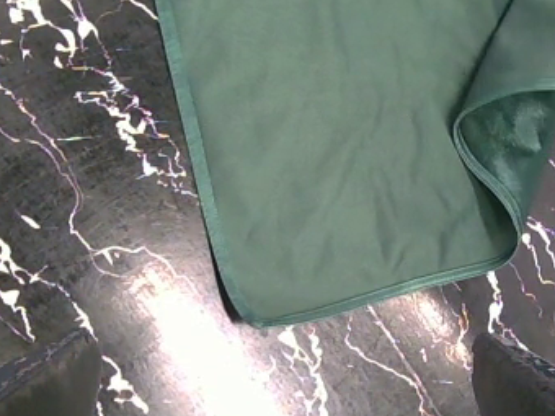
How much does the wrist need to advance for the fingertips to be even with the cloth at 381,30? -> 29.6 centimeters
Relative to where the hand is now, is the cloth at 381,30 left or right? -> right
